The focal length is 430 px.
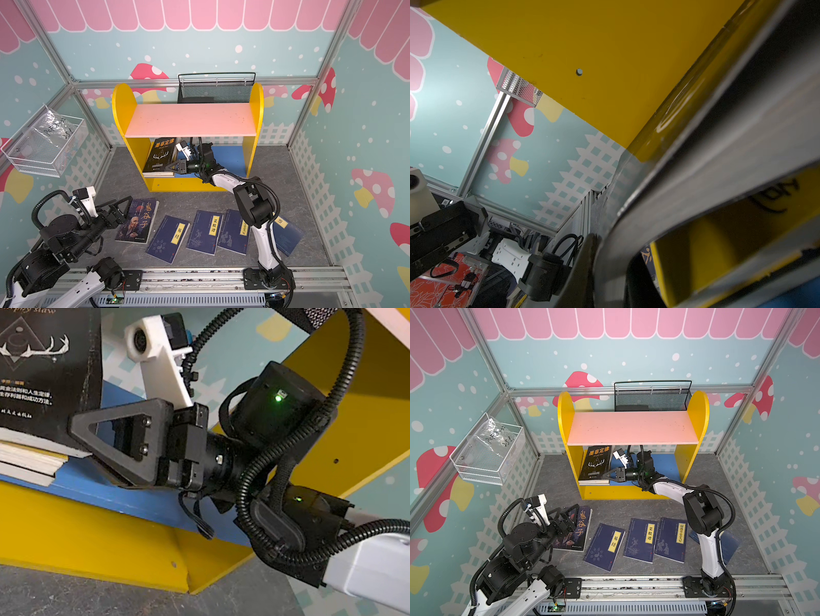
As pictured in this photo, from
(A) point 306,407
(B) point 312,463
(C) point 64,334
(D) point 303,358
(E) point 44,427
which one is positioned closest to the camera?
(E) point 44,427

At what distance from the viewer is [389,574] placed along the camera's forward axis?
0.383 m

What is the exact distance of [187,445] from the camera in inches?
13.46

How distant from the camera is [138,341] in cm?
37.6

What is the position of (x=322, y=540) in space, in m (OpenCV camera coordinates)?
(0.088, 0.059, 0.393)

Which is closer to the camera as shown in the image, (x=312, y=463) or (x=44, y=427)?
(x=44, y=427)

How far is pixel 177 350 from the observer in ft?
1.244

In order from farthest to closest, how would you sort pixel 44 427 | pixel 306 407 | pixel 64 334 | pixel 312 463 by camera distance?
pixel 312 463, pixel 306 407, pixel 64 334, pixel 44 427

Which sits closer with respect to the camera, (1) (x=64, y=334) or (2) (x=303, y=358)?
(1) (x=64, y=334)

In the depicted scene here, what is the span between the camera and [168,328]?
377mm

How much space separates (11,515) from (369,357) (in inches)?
18.37

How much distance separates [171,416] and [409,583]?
210 mm

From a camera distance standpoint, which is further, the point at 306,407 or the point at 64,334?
the point at 306,407

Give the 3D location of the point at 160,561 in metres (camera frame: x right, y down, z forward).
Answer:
(-0.068, 0.138, 0.644)

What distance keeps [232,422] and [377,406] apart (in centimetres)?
23.7

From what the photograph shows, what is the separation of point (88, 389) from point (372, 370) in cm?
38.3

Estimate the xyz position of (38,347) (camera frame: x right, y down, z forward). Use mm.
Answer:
(-130, -86, 317)

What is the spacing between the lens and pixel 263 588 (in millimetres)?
844

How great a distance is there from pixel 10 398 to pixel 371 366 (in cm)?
44.7

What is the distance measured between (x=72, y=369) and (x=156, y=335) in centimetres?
8.1

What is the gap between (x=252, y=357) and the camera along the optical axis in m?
0.914

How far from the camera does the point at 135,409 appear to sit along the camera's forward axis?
336 mm

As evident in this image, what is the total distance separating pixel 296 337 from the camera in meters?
0.923
